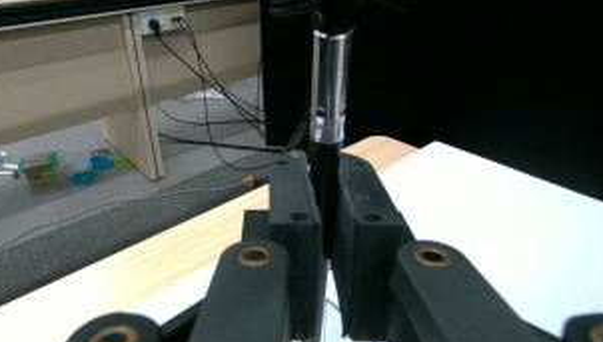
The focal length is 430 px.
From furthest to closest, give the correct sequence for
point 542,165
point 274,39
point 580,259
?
point 274,39 > point 542,165 > point 580,259

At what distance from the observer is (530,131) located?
92.3 centimetres

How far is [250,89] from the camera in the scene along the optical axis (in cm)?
212.8

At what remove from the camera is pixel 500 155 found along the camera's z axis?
0.993 meters

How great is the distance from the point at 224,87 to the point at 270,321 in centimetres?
190.3

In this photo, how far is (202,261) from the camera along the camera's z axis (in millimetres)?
431

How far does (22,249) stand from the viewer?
1.498 metres

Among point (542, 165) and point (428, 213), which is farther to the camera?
point (542, 165)

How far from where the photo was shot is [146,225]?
1.620 meters

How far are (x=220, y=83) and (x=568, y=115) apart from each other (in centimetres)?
136.2

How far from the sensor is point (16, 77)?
4.498 ft

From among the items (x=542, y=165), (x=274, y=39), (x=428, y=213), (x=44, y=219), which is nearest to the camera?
(x=428, y=213)

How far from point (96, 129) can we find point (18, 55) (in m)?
0.985

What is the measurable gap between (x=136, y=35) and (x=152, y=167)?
1.875ft

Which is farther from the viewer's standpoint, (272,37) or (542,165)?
(272,37)

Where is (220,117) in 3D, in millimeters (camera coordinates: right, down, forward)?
(-462, -307, 2436)

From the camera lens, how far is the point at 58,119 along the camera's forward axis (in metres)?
1.513

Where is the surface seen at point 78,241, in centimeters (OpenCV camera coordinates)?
(-80.7, 25.3, 153.4)

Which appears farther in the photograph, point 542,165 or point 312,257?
point 542,165

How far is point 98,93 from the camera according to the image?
61.52 inches

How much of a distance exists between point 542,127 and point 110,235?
4.599ft

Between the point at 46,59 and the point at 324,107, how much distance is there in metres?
1.613

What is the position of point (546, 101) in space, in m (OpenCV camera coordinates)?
(0.486, -0.140, 0.878)
